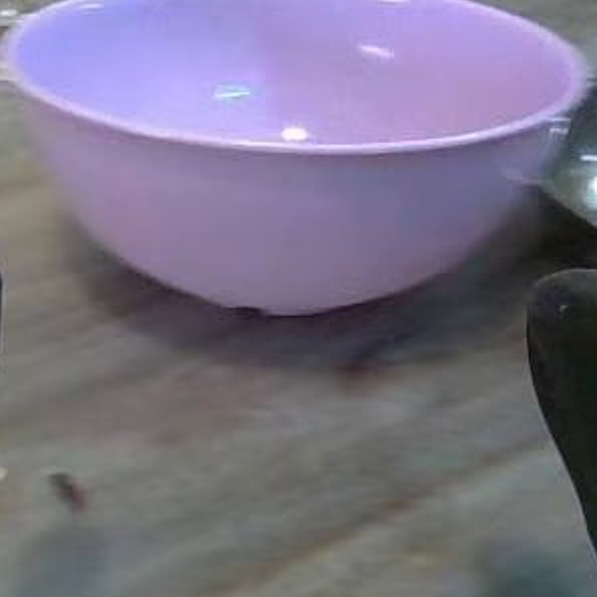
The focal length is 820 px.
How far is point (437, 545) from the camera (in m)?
0.143
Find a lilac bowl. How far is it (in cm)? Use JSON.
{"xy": [181, 99], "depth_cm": 24.6}
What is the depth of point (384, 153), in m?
0.149
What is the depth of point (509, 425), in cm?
16.8
